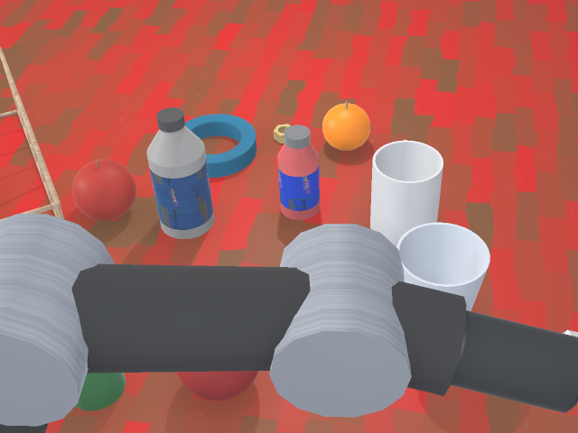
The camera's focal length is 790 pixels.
Operator: From the camera's point of view, which is nearer: point (209, 127) or the mug at (405, 198)?
Robot: the mug at (405, 198)
Operator: Along the viewing direction, how far away is the bottle at (180, 178)? Give it in inches.
Robot: 35.2 in
Operator: Between the mug at (405, 198) and the bottle at (180, 178), what's the distance? Give it in inches.
Robot: 9.9 in
Operator: From point (79, 345), how far is point (481, 79)? Give it in inches.
Robot: 36.1 in
Operator: Judge whether point (223, 124) lies more than 100 in away from the camera. Reply YES or NO.
Robot: NO
Operator: which is deeper point (79, 345) or point (481, 79)
Robot: point (481, 79)
Operator: What distance separates point (29, 255) from the camera? Give it in inches.
Robot: 16.9 in
